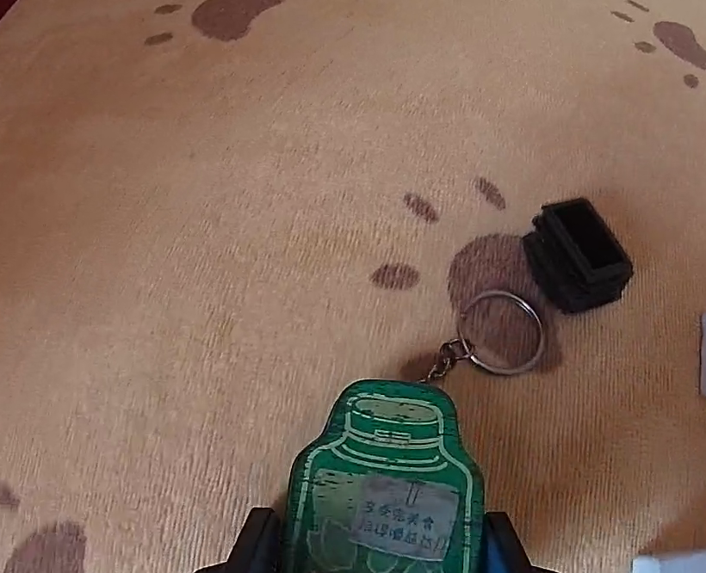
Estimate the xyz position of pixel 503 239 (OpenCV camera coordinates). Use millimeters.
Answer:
(45, -15, 157)

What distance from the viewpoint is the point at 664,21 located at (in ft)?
0.749

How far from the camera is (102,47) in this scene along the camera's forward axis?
0.209 m

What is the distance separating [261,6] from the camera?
21.6 centimetres

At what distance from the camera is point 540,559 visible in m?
0.114

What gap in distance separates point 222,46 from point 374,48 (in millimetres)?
61

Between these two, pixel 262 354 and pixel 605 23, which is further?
pixel 605 23

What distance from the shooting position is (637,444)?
0.419 feet

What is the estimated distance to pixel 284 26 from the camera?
0.207 metres

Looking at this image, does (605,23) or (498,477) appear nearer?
(498,477)

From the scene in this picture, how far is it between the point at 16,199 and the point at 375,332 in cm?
14.2

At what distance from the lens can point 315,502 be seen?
10.1 centimetres

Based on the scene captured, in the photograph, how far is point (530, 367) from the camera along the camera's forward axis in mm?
138

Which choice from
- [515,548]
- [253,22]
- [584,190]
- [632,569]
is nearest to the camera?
[515,548]

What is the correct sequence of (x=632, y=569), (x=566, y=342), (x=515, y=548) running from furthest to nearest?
(x=566, y=342) → (x=632, y=569) → (x=515, y=548)

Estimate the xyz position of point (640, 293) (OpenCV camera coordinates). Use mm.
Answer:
(89, -1, 149)

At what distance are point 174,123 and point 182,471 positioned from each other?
0.402ft

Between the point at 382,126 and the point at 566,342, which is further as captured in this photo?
the point at 382,126

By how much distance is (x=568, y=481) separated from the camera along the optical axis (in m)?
0.123

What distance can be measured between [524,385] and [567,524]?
0.128 ft

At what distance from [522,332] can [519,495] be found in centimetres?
4.5

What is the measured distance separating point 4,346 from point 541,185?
0.181 m

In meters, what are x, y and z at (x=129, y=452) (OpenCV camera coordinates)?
(-0.060, 0.042, 0.127)
